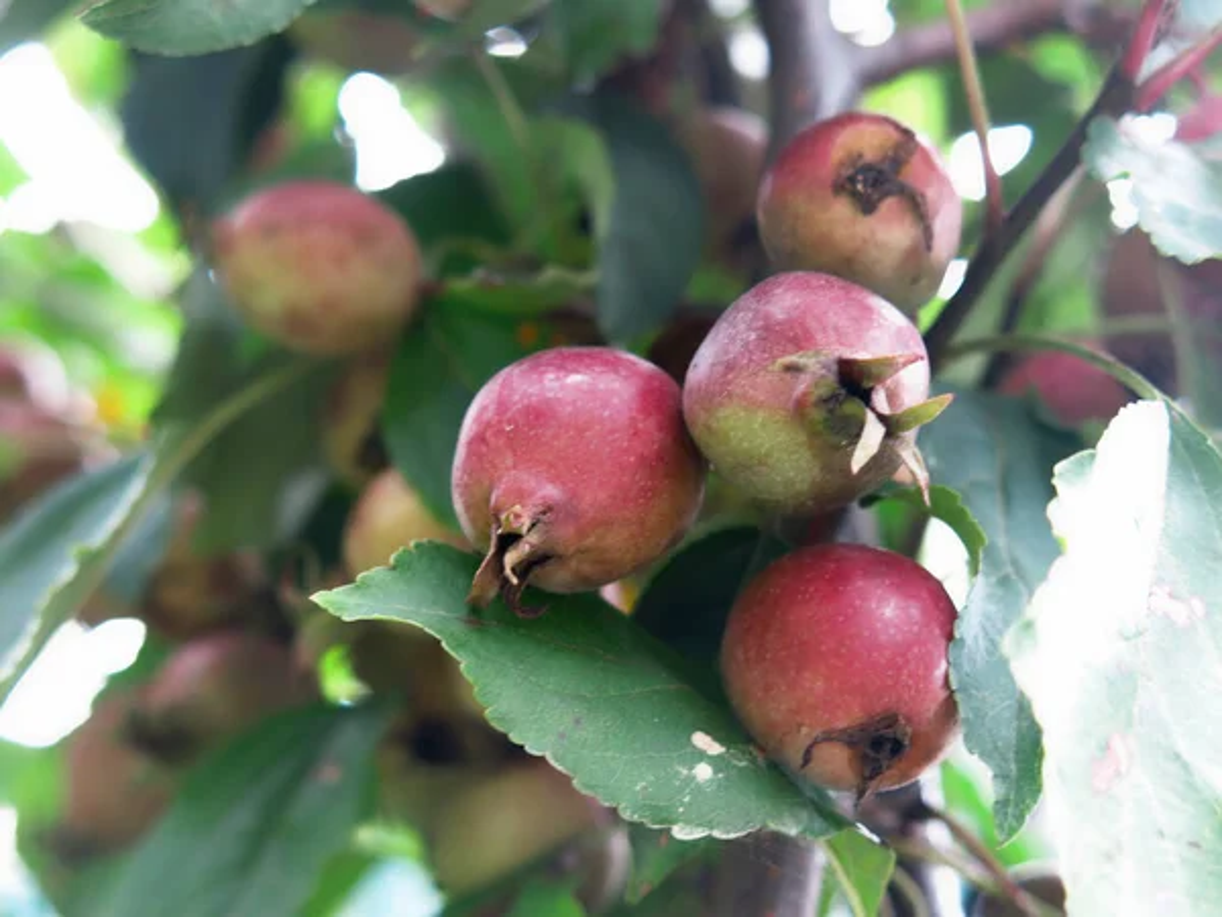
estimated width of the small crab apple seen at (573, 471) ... 2.8 cm
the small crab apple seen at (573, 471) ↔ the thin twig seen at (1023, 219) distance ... 7.6 cm
